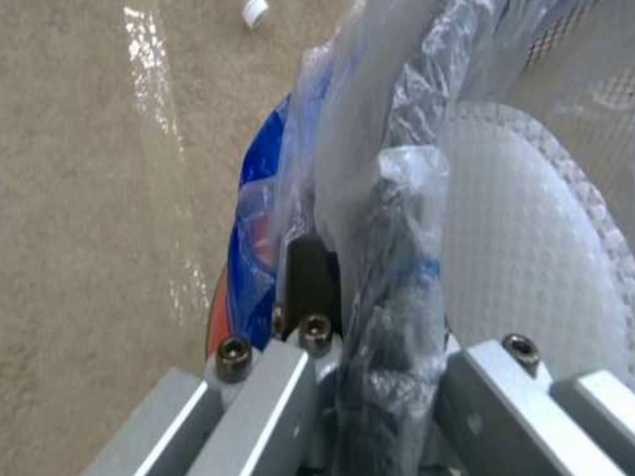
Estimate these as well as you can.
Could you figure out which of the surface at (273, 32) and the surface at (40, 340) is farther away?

surface at (273, 32)

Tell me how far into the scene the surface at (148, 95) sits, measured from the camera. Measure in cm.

45.0

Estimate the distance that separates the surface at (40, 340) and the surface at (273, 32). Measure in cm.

38.6

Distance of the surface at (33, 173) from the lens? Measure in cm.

38.0

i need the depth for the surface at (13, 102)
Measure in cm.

38.7

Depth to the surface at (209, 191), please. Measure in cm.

45.5

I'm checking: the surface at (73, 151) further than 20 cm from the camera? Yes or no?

yes

